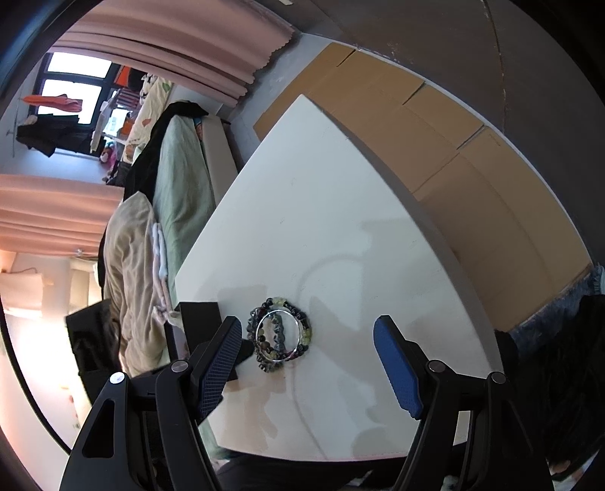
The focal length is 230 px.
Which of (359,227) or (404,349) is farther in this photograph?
(359,227)

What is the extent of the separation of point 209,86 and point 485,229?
5.332 ft

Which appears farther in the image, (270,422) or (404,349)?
(270,422)

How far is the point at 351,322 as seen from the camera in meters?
0.173

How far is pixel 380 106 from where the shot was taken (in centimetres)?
64.8

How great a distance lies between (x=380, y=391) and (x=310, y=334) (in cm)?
8.0

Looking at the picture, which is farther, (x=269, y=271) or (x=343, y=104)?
(x=343, y=104)

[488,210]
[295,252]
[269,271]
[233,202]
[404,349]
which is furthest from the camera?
[488,210]

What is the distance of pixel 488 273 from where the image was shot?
0.427 meters

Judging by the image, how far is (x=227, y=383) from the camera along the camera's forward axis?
0.961 ft

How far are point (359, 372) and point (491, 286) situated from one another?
1.550 ft

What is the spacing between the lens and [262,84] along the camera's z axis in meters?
1.212

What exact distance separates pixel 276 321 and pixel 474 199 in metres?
0.549

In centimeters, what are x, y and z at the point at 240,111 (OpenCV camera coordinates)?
(-45.1, -102.6, 133.4)

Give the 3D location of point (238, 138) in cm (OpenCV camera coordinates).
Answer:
(-42.6, -77.1, 128.7)

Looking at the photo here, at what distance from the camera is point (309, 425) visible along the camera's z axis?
188mm

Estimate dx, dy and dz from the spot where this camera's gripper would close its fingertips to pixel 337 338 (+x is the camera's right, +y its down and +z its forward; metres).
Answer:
(0.025, 0.027, 0.051)

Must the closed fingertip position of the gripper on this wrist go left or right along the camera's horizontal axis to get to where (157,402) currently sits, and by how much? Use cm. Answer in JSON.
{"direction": "left", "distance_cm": 4.8}

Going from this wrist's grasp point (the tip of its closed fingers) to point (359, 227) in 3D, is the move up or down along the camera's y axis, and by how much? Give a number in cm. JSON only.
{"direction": "up", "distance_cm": 6.2}

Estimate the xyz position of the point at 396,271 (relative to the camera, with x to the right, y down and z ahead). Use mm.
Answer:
(62, 8, 151)

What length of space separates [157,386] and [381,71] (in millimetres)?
1025

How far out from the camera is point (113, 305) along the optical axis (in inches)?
30.36

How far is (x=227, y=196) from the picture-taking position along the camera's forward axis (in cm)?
33.0

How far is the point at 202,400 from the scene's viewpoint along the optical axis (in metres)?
0.064

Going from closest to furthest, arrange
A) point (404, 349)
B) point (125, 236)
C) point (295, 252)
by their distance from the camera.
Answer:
point (404, 349) < point (295, 252) < point (125, 236)

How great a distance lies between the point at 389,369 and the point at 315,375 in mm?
117

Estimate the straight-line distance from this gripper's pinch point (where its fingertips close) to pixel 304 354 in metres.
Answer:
0.090
